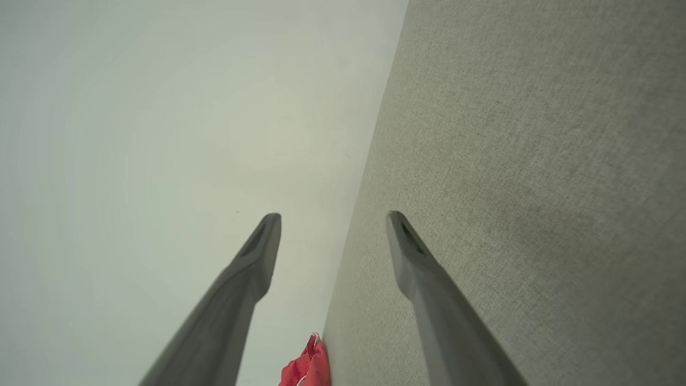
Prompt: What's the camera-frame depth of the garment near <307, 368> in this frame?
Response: 0.546m

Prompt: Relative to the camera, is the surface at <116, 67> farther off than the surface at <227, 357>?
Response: Yes

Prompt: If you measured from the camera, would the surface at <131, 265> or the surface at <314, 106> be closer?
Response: The surface at <314, 106>

